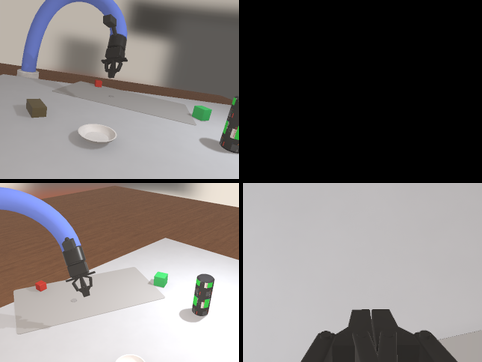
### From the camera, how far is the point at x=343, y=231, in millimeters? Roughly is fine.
about 272 mm

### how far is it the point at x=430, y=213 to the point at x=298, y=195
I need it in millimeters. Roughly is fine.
about 122 mm

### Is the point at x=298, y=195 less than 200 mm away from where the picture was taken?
no

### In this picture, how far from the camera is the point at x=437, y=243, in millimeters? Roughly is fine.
about 252 mm

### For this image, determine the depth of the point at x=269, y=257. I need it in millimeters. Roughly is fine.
about 286 mm

